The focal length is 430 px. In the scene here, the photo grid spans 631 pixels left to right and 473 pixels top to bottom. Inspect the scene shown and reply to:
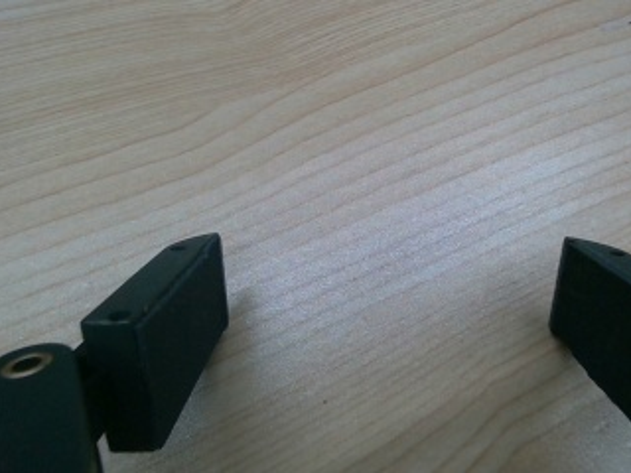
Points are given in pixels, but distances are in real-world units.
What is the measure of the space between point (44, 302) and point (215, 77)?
0.282 ft

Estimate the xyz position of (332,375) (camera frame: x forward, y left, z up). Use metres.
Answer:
(0.102, -0.004, -0.033)

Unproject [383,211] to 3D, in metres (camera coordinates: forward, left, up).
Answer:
(0.120, -0.019, 0.007)

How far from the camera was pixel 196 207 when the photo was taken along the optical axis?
0.12 metres

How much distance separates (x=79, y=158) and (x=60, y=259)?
0.109 feet

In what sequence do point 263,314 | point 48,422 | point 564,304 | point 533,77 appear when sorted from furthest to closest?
point 533,77 > point 263,314 > point 564,304 > point 48,422

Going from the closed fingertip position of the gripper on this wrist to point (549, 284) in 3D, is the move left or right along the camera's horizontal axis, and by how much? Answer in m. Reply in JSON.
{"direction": "right", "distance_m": 0.043}

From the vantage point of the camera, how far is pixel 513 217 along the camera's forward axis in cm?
11.6

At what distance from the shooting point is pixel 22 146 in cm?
13.9

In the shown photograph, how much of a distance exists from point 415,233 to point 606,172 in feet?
0.20

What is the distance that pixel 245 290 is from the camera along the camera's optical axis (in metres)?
0.11

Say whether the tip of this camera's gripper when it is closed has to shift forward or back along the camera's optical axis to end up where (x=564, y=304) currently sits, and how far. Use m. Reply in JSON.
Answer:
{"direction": "back", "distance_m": 0.027}

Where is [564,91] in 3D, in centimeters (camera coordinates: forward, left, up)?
(13.6, -8.3, 4.8)

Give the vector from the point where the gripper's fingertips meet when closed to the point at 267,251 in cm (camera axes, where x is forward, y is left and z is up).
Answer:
(0.5, 3.1, 0.4)

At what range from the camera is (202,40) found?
15.6cm

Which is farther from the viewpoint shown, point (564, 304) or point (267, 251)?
point (267, 251)

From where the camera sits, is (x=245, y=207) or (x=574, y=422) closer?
(x=574, y=422)

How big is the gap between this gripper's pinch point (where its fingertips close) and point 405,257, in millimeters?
7

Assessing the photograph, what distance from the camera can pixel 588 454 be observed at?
3.52 inches

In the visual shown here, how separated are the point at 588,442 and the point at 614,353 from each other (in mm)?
36

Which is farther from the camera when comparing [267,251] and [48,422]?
[267,251]

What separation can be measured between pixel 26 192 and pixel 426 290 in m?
0.12

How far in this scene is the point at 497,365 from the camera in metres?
0.10

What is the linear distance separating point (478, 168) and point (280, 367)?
0.261 ft

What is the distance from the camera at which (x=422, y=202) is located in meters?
0.12

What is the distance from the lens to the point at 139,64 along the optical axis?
6.02 inches

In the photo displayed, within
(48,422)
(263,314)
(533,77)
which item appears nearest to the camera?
(48,422)
